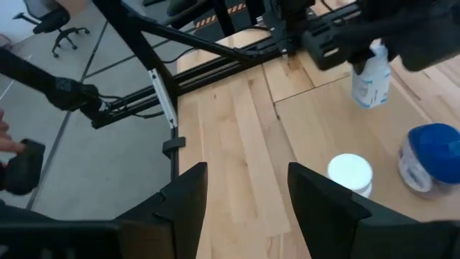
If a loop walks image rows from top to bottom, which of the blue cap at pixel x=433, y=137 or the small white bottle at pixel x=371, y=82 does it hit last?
The blue cap.
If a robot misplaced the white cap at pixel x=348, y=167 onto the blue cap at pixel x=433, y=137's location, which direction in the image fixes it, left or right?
Left.
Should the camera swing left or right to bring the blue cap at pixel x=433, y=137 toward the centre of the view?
Right.
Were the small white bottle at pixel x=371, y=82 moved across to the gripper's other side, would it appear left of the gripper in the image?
Yes.
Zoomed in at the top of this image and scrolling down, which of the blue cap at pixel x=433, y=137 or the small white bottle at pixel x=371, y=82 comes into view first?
The small white bottle.
